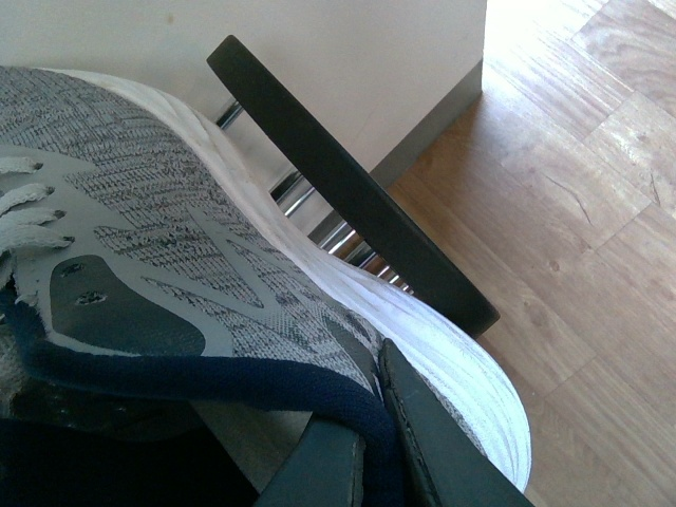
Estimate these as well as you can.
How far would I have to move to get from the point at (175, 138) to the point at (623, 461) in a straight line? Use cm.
I get 71.4 cm.

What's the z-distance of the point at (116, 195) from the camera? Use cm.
About 12.2 cm.

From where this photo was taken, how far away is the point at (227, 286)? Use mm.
It's roughly 91 mm from the lens.

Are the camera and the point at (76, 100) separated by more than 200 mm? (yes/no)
no

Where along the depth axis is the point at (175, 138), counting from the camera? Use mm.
It's about 157 mm away.

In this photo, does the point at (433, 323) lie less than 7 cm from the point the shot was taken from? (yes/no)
no

